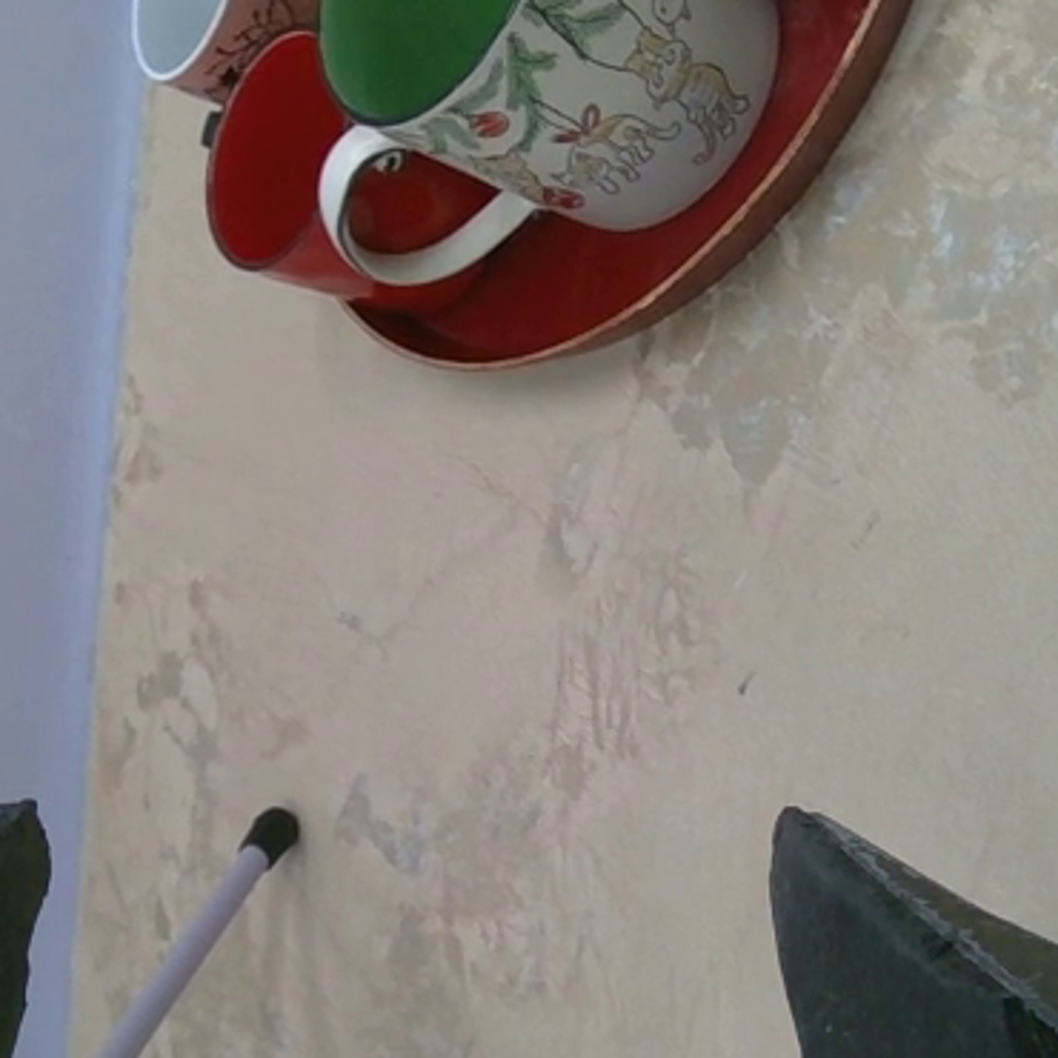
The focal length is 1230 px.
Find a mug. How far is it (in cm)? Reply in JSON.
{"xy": [533, 58], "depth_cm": 33.7}
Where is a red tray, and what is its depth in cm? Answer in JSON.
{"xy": [576, 287], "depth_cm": 44.6}
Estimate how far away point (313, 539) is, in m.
0.560
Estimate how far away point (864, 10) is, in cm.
34.6
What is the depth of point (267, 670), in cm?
57.8
